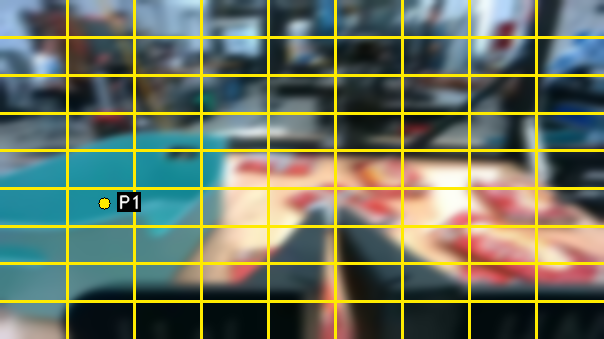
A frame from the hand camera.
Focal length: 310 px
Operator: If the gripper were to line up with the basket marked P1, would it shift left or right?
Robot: left
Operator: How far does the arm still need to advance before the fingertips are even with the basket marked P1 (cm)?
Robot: 30.1 cm
